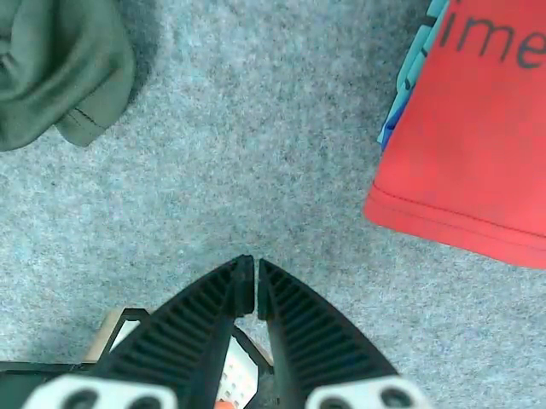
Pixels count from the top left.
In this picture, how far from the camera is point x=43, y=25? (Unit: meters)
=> 0.183 m.
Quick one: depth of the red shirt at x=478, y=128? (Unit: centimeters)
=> 15.5 cm.
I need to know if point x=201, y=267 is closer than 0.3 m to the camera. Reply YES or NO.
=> YES.
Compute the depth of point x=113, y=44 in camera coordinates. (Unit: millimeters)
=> 187 mm.
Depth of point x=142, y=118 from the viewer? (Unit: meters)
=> 0.202 m.
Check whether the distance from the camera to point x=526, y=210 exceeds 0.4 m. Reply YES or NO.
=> NO.
